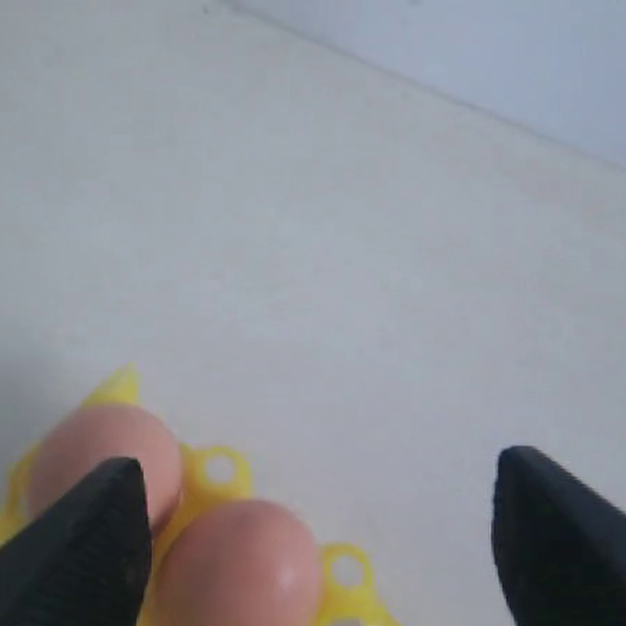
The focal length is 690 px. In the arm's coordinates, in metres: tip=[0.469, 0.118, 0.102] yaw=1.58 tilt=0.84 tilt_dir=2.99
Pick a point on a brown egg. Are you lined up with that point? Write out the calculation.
Brown egg: at (238, 583)
Spot straight below the gripper: (266, 555)
Error right in the image ≈ -0.006 m
Error up in the image ≈ -0.006 m
Image right, in the arm's axes = (cos(yaw), sin(yaw)) = (cos(1.58), sin(1.58)) = (-0.009, 1.000)
Image up, in the arm's axes = (-sin(yaw), cos(yaw)) = (-1.000, -0.009)
Move = error right * image right + error up * image up = -0.006 * (-0.009, 1.000) + (-0.006) * (-1.000, -0.009) = (0.006, -0.006) m
Goal = tip + move = (0.469, 0.118) + (0.006, -0.006) = (0.475, 0.112) m
Distance to move = sqrt(0.006^2 + (-0.006)^2) = 0.008 m
Lined up (within 0.02 m)? 0.008 < 0.02, so yes
